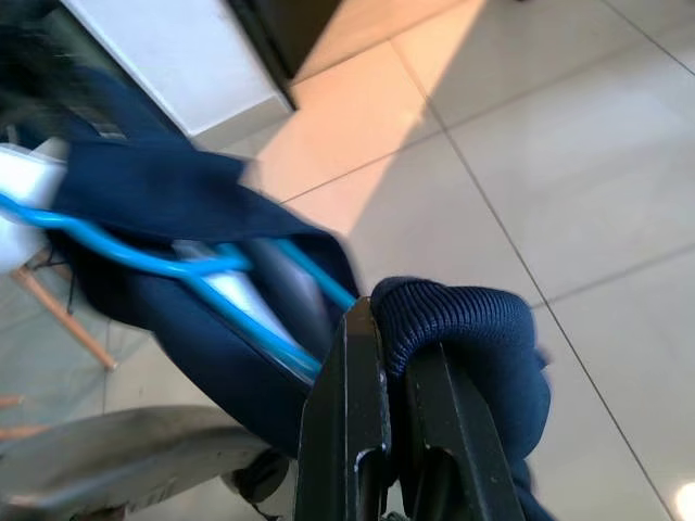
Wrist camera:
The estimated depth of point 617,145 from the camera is 913 millimetres.
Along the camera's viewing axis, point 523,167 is 967 millimetres out.
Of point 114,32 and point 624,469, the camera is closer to point 624,469.
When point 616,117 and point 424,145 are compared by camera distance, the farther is point 424,145.
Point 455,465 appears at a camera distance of 60 millimetres.
